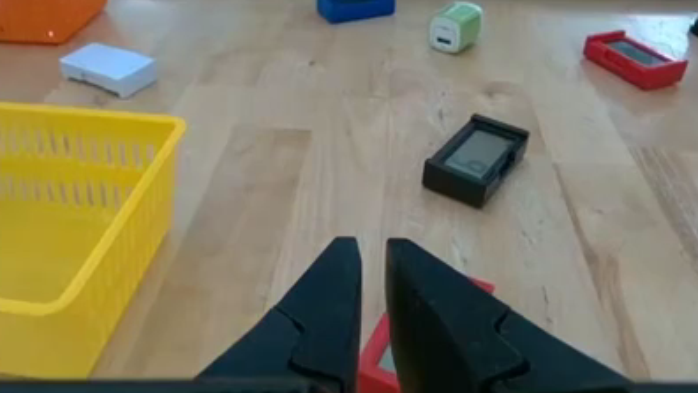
**Has point (14, 316) got more than 250 mm of space between it and the camera? Yes or no?**
No

**How far into the scene is point (533, 69), counting from the camera?**
Depth: 420 mm.

**For this image, determine the depth of point (554, 118).**
It's roughly 367 mm from the lens.

